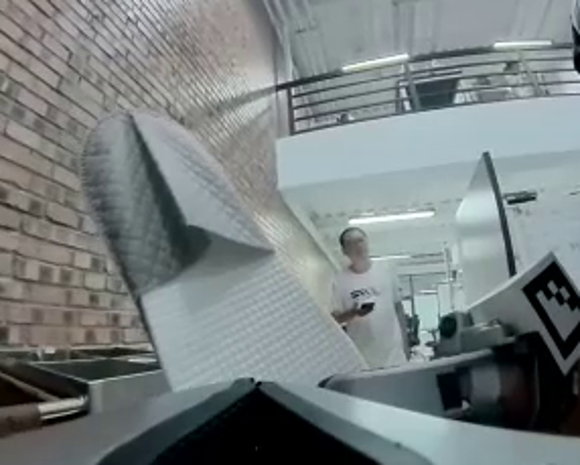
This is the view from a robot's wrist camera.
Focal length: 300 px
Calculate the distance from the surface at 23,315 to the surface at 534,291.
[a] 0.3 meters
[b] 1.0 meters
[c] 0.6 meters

[b]

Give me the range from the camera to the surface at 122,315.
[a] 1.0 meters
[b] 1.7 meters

[a]

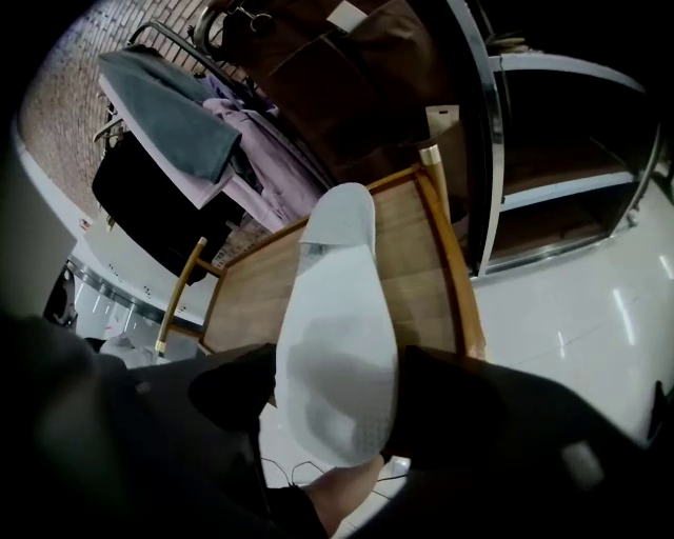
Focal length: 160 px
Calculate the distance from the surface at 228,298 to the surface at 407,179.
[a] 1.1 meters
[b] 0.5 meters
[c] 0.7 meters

[b]

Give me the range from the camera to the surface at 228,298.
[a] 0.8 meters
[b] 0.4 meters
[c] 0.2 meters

[b]

